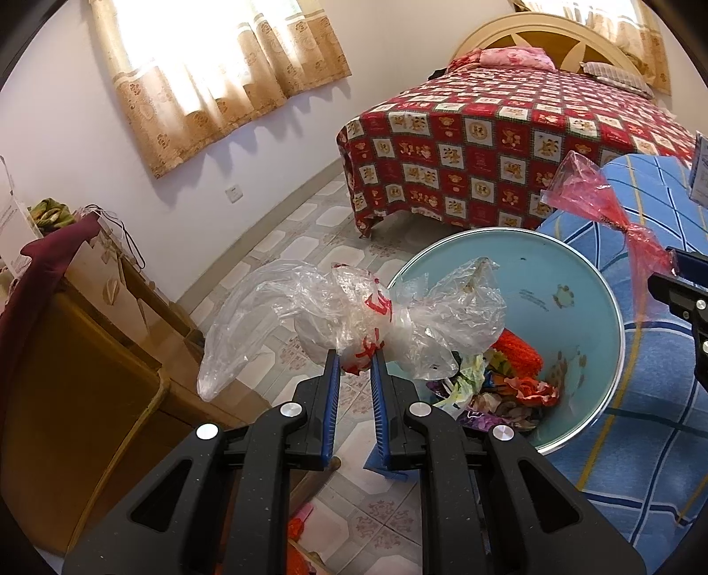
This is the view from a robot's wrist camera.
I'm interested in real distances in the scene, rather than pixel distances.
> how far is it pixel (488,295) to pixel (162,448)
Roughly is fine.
About 41 centimeters.
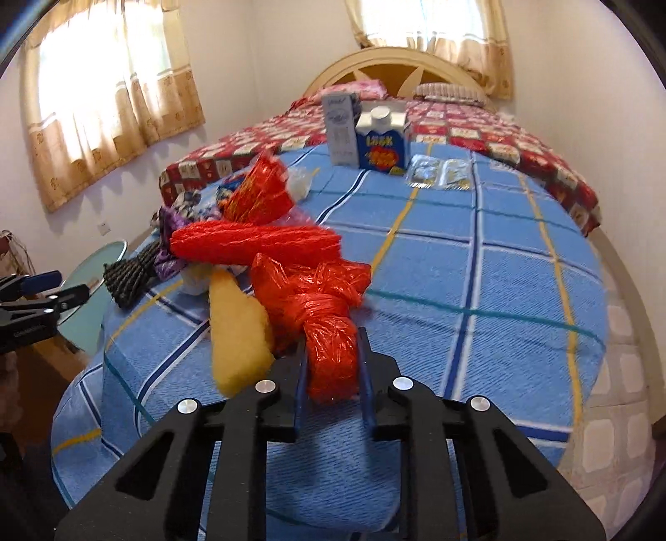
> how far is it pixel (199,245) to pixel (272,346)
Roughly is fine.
About 8 centimeters.
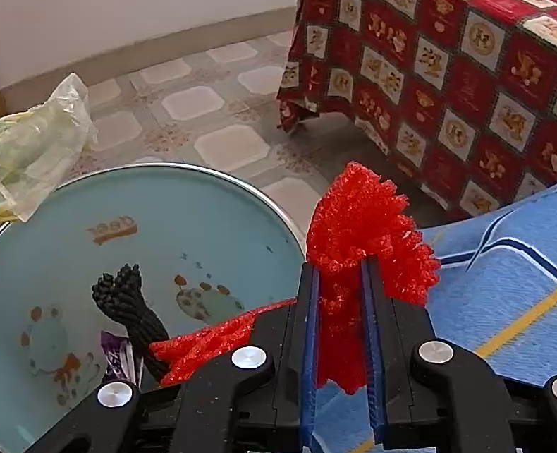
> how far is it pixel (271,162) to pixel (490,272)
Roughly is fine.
About 106 centimeters.
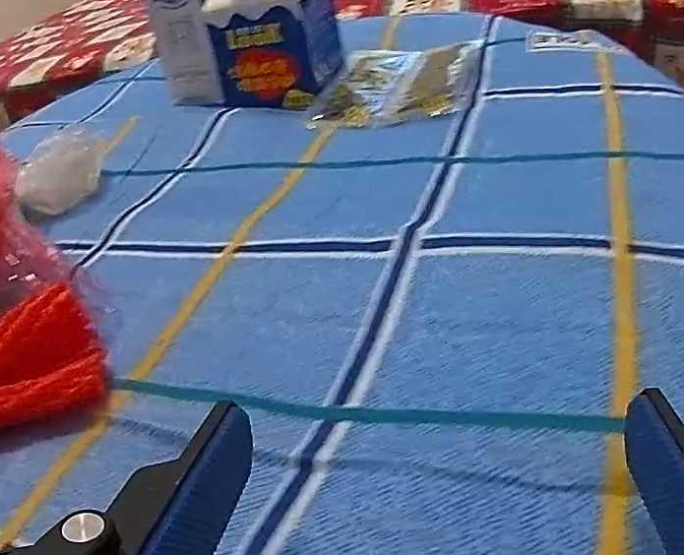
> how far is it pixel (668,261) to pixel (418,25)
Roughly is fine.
About 35 centimeters.
